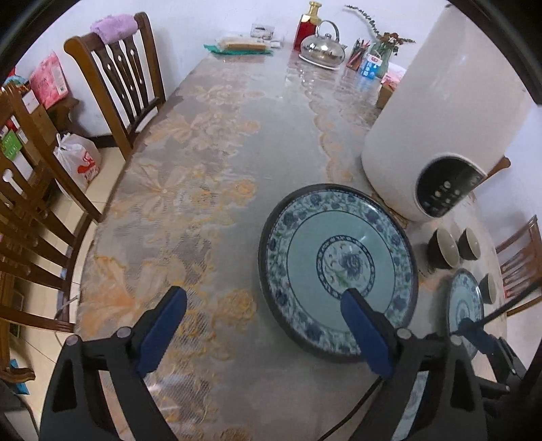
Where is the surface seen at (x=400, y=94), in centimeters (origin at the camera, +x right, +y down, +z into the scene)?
(15.4, -15.2, 15.4)

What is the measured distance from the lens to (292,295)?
164 mm

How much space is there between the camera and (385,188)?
0.218m

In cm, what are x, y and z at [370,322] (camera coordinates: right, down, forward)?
(4.8, 4.0, 7.6)

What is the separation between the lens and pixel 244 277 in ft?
0.563

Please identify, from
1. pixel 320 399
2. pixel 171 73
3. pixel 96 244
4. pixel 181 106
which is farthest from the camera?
pixel 171 73

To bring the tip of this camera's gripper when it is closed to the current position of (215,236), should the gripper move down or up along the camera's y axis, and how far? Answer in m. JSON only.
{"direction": "up", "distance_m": 0.031}

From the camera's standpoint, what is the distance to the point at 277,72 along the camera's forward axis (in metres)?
0.399

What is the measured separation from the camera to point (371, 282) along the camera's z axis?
0.182 m

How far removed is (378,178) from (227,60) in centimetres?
50.1

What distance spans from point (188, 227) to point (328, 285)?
0.138m

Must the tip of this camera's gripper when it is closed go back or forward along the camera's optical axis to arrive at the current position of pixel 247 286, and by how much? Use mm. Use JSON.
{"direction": "forward", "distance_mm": 38}

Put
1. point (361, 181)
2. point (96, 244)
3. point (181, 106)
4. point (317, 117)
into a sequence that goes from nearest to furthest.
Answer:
1. point (96, 244)
2. point (361, 181)
3. point (181, 106)
4. point (317, 117)

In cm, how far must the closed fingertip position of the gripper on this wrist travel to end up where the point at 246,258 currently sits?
5.3

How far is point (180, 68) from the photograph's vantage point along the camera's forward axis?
0.744 metres

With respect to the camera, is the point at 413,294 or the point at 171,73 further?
the point at 171,73

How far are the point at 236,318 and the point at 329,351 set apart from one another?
0.079m

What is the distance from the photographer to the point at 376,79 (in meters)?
0.607

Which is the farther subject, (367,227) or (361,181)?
(361,181)

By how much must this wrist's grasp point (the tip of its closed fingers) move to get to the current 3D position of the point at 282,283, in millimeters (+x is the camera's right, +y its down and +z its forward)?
(17, 7, 35)

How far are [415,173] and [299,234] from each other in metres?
0.146

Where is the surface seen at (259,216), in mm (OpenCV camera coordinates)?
(-3, -15, 202)

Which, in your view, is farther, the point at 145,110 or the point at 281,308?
the point at 145,110

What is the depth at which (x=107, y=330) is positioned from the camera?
5.02 inches

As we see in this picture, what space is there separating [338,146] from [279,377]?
0.988 feet

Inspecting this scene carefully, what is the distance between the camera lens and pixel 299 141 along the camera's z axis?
0.877ft

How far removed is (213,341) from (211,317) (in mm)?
20
